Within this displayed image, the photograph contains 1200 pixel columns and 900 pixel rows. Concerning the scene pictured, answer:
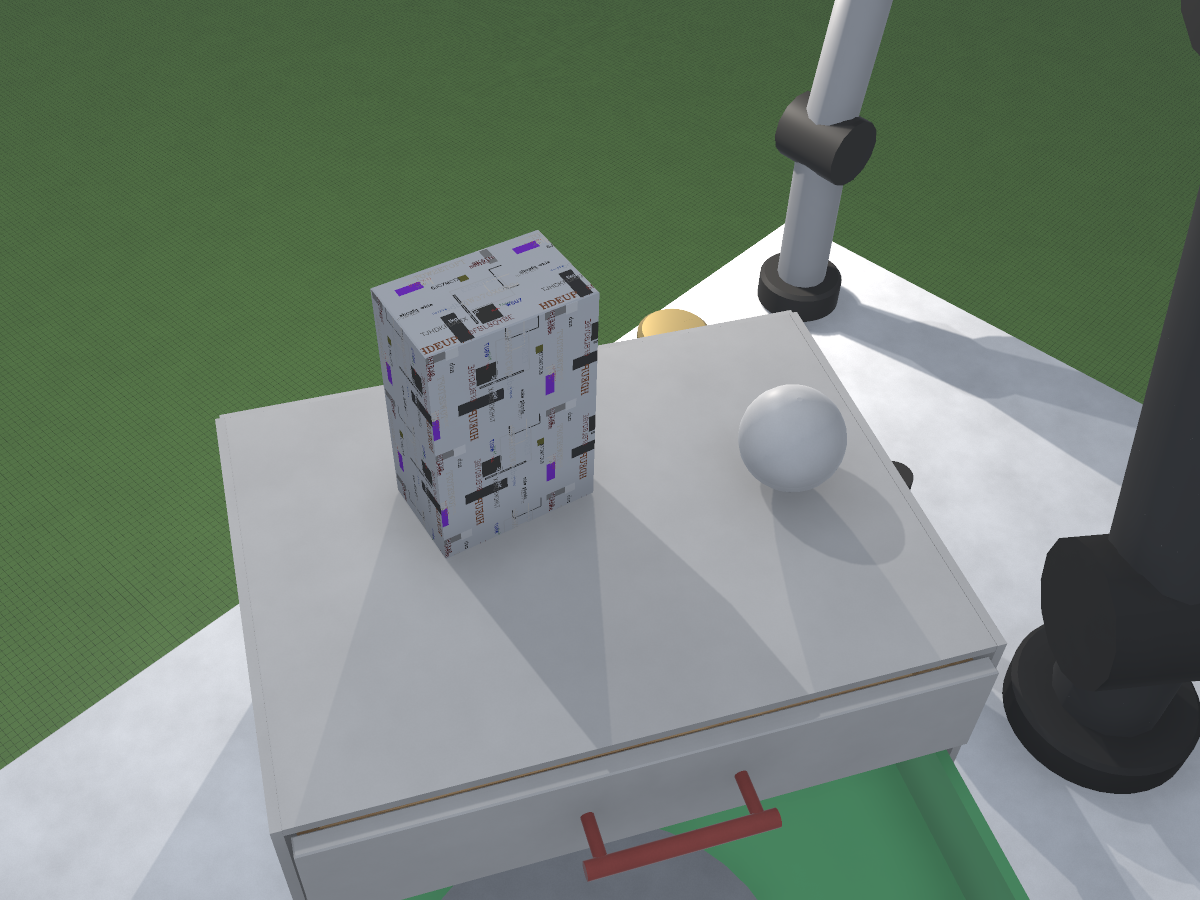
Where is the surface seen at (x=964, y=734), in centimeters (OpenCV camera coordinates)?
(21.9, 17.1, 75.1)

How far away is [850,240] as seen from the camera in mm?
2596

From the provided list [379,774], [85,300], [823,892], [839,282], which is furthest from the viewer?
[85,300]

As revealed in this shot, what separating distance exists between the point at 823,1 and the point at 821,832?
9.639 ft

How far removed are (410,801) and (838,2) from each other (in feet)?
2.646

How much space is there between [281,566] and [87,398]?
5.436 feet

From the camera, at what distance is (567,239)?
2574 mm

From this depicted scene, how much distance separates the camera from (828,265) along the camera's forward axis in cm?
132.7

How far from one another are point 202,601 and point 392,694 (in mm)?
1340

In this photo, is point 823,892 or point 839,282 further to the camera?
point 839,282

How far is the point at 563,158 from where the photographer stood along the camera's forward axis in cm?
278.0

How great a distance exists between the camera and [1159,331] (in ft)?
7.932

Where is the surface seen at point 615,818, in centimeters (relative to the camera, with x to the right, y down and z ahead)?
(0.9, 20.5, 69.2)

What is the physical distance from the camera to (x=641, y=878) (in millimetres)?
777

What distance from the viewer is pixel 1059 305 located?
246.5cm

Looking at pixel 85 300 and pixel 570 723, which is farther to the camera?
pixel 85 300

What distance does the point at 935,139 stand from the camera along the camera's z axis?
287.2 cm
